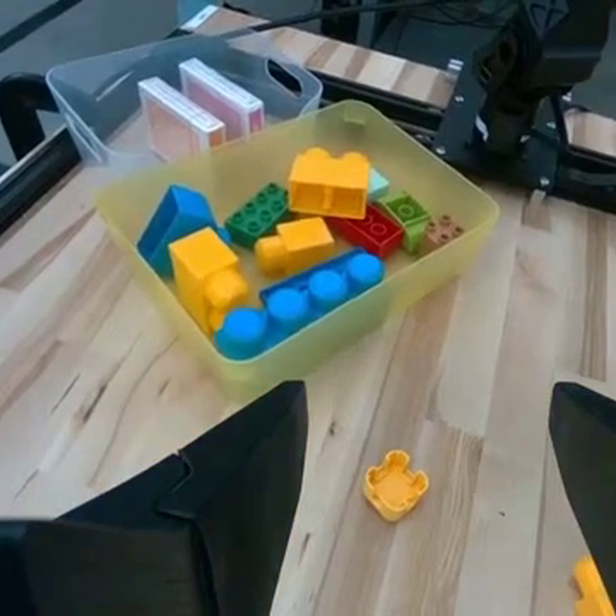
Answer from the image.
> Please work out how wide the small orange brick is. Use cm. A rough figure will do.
About 4 cm.
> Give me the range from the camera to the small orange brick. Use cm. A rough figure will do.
About 35 cm.
